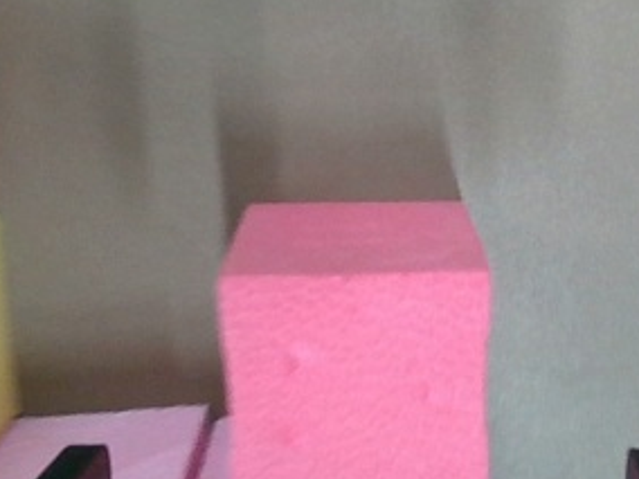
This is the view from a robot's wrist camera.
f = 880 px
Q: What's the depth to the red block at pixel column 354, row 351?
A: Roughly 18.6 cm
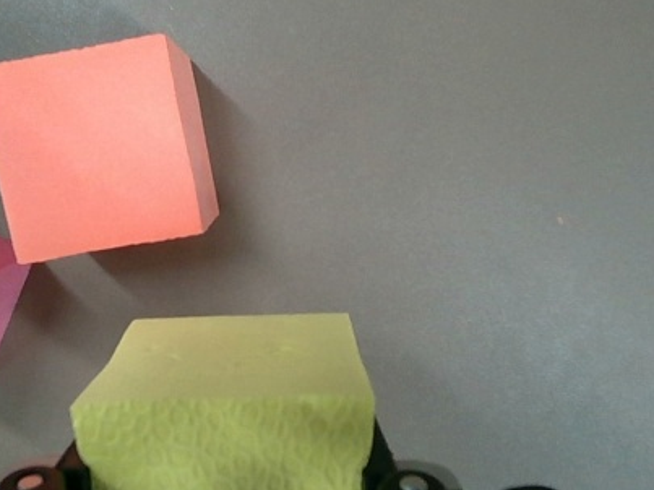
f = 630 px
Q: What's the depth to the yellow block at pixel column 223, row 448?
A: Roughly 12.3 cm
